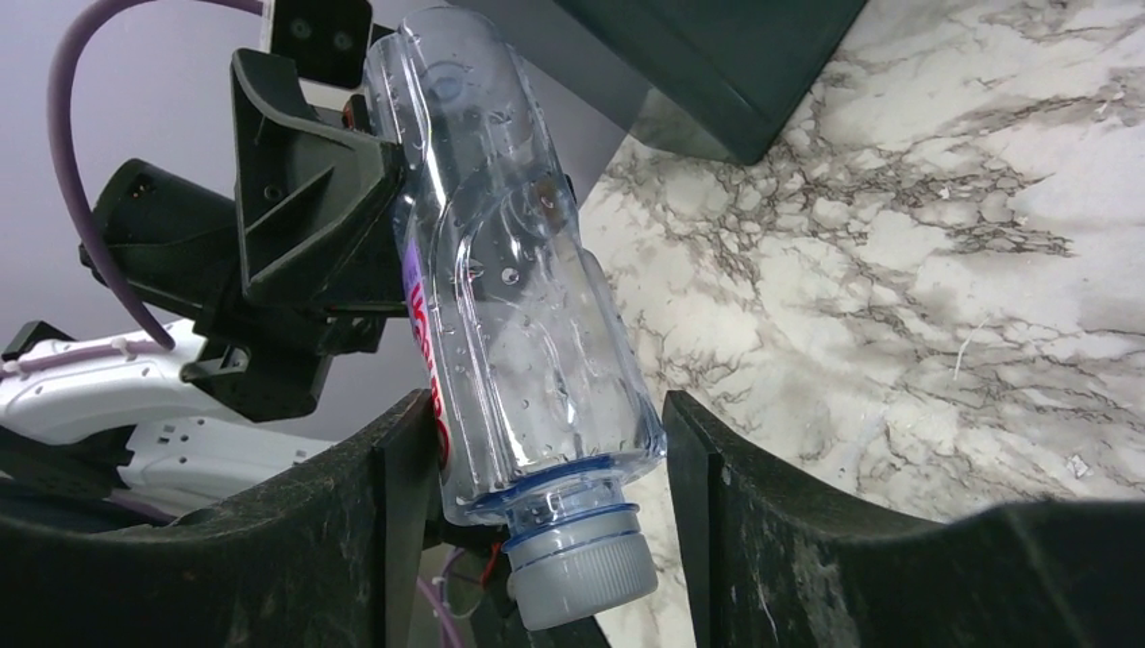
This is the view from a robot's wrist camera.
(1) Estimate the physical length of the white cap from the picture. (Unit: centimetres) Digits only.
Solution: 2.9
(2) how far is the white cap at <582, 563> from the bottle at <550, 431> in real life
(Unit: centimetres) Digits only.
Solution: 2.7
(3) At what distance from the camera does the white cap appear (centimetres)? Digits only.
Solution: 11.5
